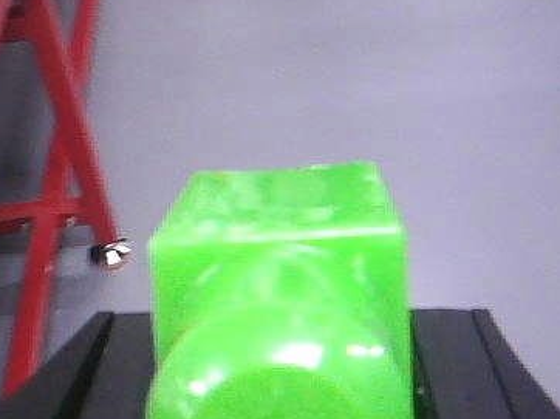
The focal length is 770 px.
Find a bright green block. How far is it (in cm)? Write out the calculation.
Position in the image: (277, 271)
Edge pixels: (155, 356), (412, 356)
Span in the image = 412 - 155 = 257 px
True span ≈ 3.3 cm
Depth = focal length × true span / span in the image = 770 × 3.3 / 257 = 9.9 cm
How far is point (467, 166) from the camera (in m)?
1.657
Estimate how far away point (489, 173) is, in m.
1.634
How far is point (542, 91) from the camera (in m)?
1.822
